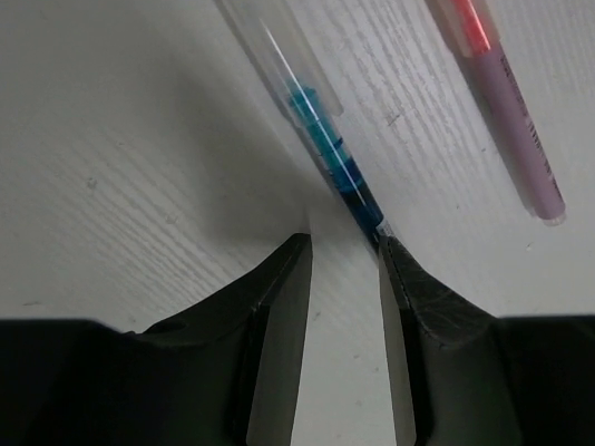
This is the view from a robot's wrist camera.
Along the gripper's pointing direction, how far is the fingertip plane from the grey-blue pen at 301,88?
Around 23mm.
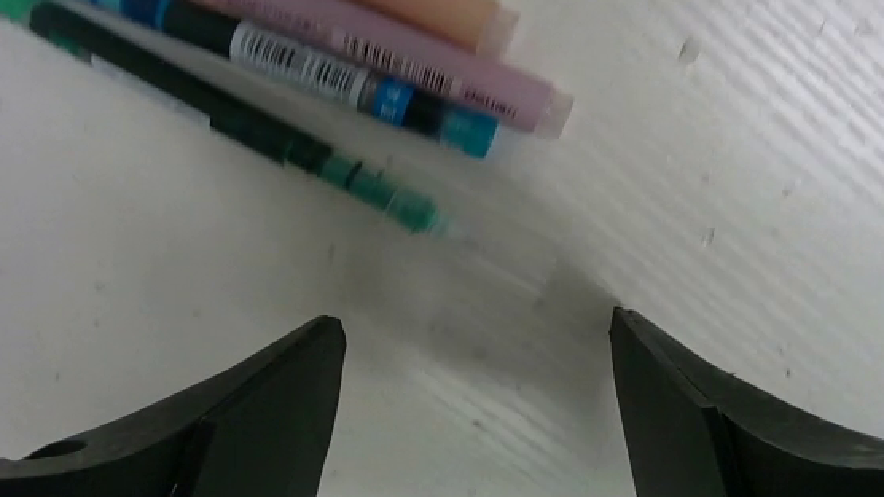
Along the gripper's pointing direction, how far is the fingertip plane from the pen at 26,8?
Around 48mm.
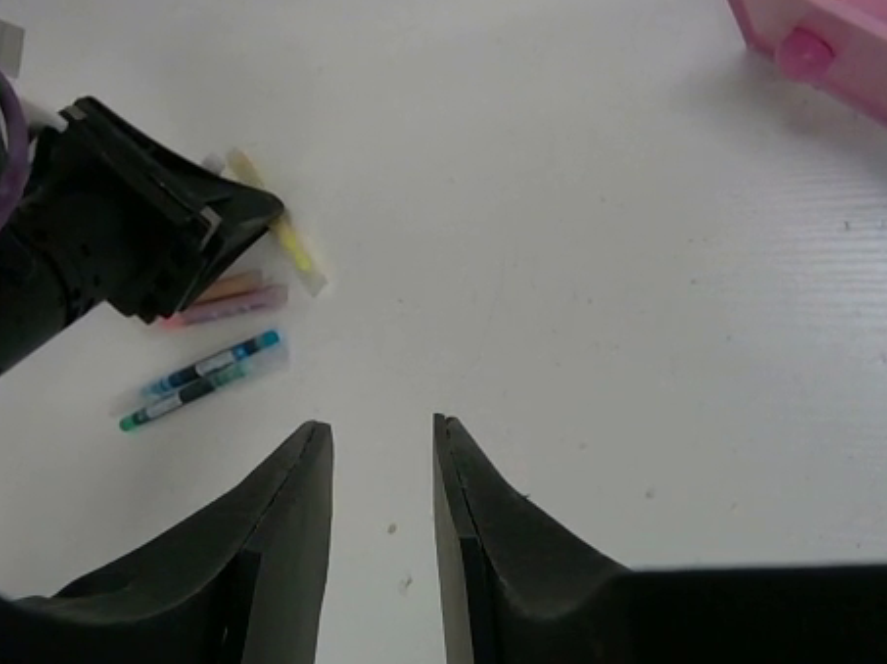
Along the gripper's pointing direction, how far is the fingertip plane from the pink box at 839,44?
Around 158mm.
